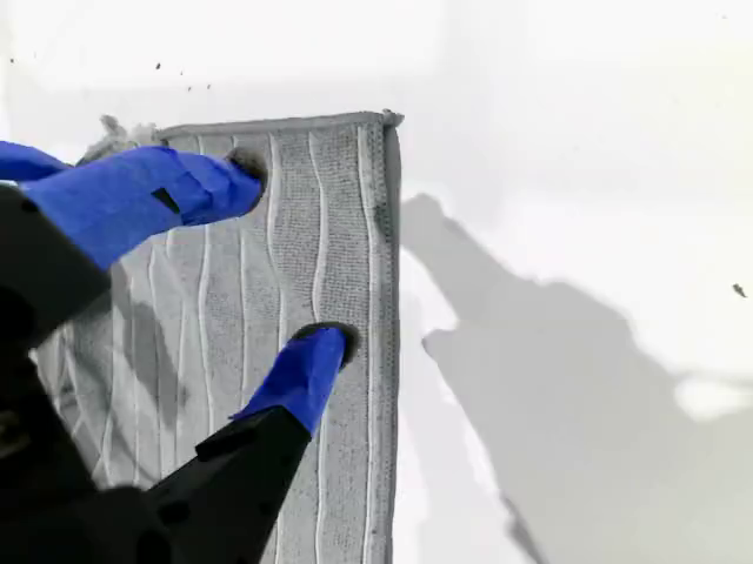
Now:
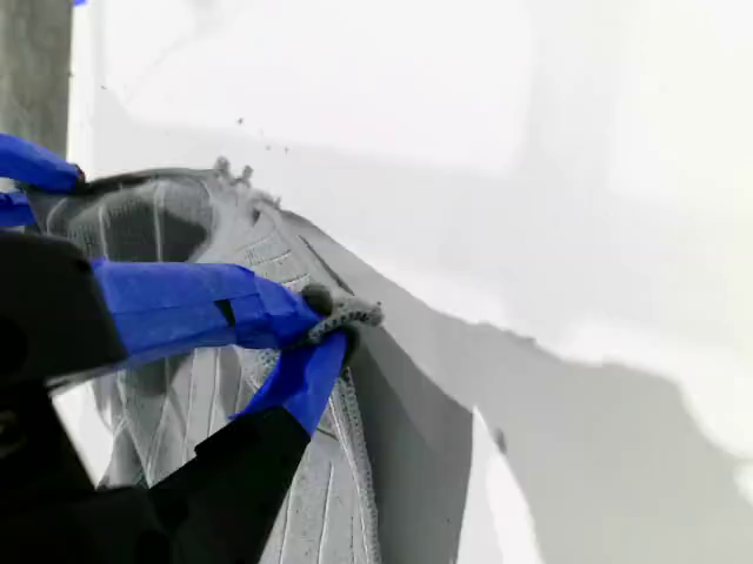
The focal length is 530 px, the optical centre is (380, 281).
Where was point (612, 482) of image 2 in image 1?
[561, 355]
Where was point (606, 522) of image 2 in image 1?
[560, 396]
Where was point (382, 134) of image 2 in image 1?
[302, 51]
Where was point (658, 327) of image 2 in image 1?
[587, 193]
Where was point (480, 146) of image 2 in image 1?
[399, 44]
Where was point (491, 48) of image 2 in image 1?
out of view
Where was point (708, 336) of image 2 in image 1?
[635, 191]
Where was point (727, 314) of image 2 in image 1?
[650, 165]
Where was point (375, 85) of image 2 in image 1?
out of view
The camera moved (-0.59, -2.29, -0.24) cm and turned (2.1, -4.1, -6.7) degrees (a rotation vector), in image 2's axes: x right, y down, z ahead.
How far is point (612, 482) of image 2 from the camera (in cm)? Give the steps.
Match in image 1: (561, 355)
Lens distortion: small
With the camera's turn undone = (561, 355) rotated by (-2.1, 4.1, 6.7) degrees = (594, 401)
Shift in y = 401 - 482 = -81 px
Pixels from centre = 401 - 281 = 120 px
Depth = (focal length * move down - pixels from centre * move ahead) / shift = (530 * (-2.29) - 120 * (-0.24)) / (-81) = (-1213.7 - (-28.8)) / (-81) = -1184.9 / (-81) = 14.6 cm
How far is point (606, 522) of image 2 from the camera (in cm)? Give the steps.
Match in image 1: (560, 396)
Lens distortion: small
With the camera's turn undone = (560, 396) rotated by (-2.1, 4.1, 6.7) degrees = (589, 443)
Shift in y = 443 - 522 = -79 px
Pixels from centre = 443 - 281 = 162 px
Depth = (focal length * move down - pixels from centre * move ahead) / shift = (530 * (-2.29) - 162 * (-0.24)) / (-79) = (-1213.7 - (-38.88)) / (-79) = -1174.82 / (-79) = 14.9 cm
